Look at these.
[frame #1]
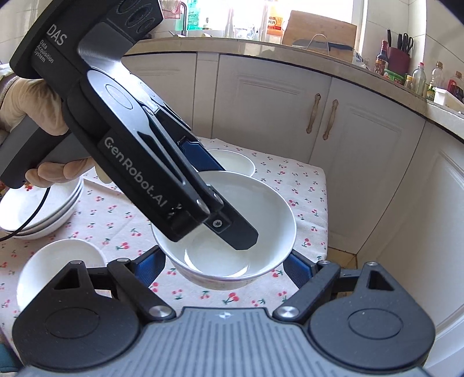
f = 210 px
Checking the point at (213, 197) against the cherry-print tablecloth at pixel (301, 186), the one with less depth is the point at (213, 197).
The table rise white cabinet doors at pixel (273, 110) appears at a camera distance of 68.1 centimeters.
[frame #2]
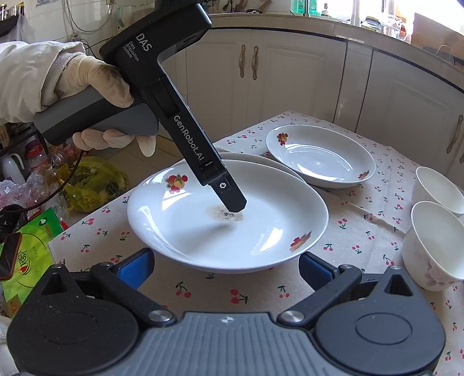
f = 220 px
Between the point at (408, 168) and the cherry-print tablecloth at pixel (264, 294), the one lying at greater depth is the point at (408, 168).
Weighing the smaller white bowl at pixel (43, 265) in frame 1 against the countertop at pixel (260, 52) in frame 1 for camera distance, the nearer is the smaller white bowl.
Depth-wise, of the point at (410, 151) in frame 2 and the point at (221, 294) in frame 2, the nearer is the point at (221, 294) in frame 2.
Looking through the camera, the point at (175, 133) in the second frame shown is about 14.2 centimeters away.
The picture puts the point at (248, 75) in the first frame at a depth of 63.8 centimeters.
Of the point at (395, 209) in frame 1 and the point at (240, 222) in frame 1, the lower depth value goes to the point at (240, 222) in frame 1.
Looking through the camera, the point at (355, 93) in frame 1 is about 53.2 centimeters away.
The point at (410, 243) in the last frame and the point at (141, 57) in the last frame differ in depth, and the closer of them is the point at (141, 57) in the last frame.
